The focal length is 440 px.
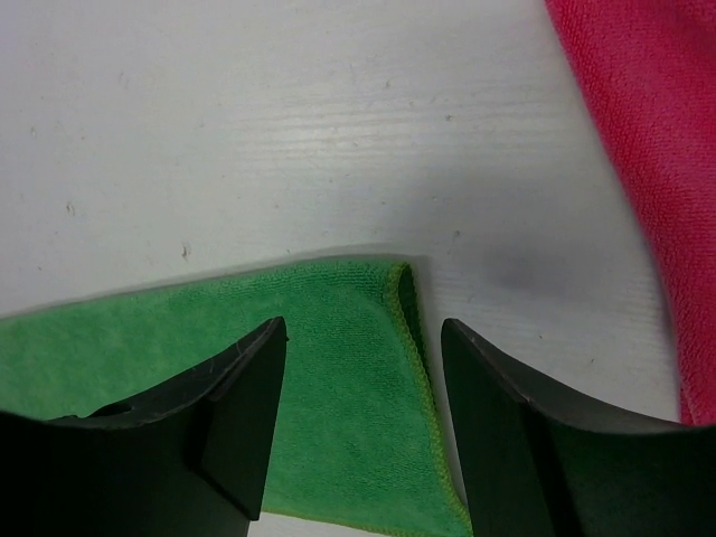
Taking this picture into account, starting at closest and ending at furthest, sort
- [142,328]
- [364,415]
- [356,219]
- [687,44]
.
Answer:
[687,44]
[356,219]
[364,415]
[142,328]

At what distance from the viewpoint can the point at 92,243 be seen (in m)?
0.26

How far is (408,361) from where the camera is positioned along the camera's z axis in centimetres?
18.9

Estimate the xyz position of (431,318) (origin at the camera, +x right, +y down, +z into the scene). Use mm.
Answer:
(27, 18, 182)

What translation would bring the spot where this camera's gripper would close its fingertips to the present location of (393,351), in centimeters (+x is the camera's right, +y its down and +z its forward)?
(1.3, 1.5, 4.2)

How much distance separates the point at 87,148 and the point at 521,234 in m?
0.23

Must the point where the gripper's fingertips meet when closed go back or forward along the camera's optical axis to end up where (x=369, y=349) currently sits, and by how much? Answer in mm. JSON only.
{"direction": "forward", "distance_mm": 47}

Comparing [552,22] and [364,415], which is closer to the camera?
[552,22]

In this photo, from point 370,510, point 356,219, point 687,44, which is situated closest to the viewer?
point 687,44

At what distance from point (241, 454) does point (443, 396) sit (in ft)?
0.38

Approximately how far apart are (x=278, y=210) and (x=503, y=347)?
0.367ft

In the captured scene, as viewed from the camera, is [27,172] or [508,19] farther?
[27,172]

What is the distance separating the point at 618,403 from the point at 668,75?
0.365ft

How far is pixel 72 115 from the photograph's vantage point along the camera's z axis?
23.0cm

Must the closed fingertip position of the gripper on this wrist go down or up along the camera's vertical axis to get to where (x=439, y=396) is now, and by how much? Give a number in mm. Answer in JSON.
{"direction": "down", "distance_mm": 35}

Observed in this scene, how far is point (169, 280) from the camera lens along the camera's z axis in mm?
242

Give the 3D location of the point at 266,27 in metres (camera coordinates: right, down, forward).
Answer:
(-0.039, -0.096, 0.169)

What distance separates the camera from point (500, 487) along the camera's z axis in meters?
0.09

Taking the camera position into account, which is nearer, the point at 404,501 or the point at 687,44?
the point at 687,44

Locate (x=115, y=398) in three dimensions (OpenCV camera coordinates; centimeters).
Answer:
(-17.4, 8.6, 30.3)

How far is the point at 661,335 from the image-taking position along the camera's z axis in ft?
0.48

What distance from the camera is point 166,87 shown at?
199 mm

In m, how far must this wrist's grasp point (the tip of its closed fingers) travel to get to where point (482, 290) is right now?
0.05

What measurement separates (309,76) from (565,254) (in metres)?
0.12

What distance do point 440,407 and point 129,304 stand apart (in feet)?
0.63

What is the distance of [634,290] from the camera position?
14.6 centimetres

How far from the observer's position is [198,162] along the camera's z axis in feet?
0.67
